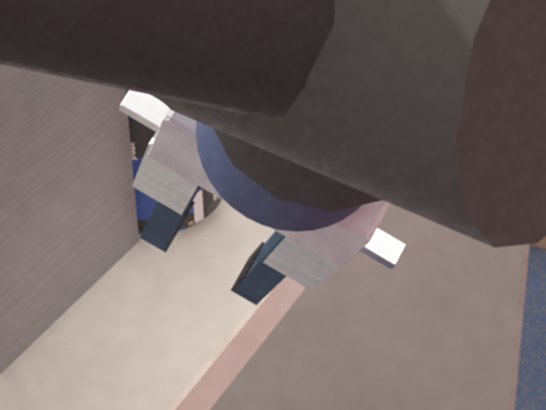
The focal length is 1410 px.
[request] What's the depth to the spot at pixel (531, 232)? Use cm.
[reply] Approx. 32.0 cm.
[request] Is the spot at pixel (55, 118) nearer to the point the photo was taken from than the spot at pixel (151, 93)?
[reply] No.
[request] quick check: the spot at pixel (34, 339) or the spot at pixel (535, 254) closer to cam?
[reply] The spot at pixel (34, 339).
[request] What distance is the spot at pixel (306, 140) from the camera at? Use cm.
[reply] Approx. 31.4 cm.
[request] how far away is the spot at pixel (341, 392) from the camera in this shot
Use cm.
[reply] Approx. 139.6 cm.
